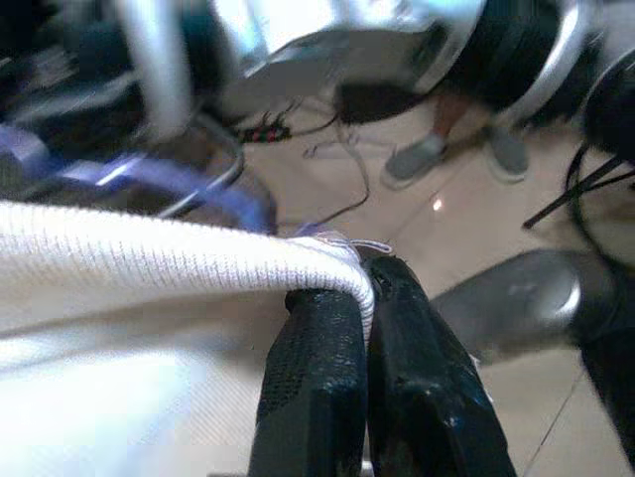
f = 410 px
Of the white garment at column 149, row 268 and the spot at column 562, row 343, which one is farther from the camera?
The spot at column 562, row 343
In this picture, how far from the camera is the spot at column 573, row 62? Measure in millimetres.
185 millimetres
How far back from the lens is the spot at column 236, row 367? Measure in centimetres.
9.8 centimetres
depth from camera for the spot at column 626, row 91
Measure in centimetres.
18.9 centimetres
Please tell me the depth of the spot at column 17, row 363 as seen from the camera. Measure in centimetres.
9.3 centimetres
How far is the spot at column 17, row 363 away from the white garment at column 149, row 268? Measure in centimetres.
5.6 centimetres
